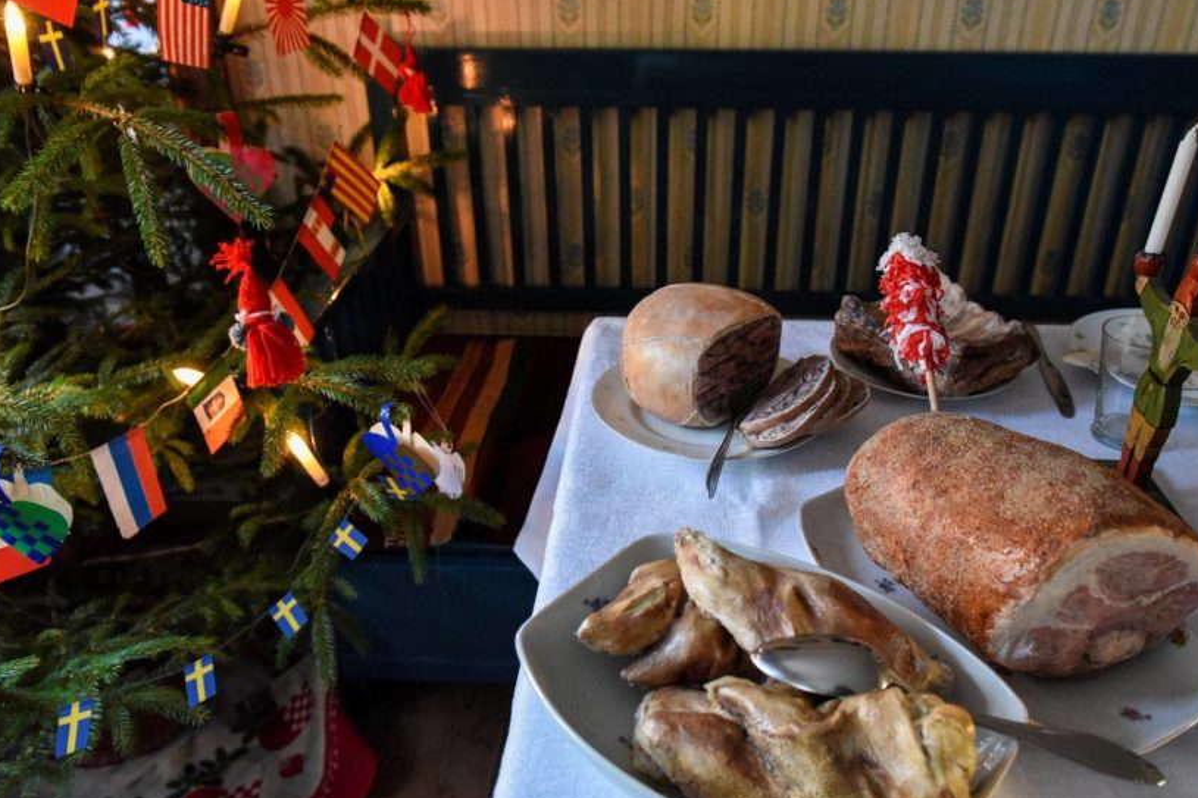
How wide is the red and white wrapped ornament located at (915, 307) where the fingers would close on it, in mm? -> Around 42 millimeters, I'd say.
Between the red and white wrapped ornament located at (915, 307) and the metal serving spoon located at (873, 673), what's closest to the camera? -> The metal serving spoon is closer to the camera.
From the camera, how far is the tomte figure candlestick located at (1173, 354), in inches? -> It's about 28.5 inches away.
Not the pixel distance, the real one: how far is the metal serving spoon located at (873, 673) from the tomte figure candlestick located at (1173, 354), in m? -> Somewhere around 0.341 meters.
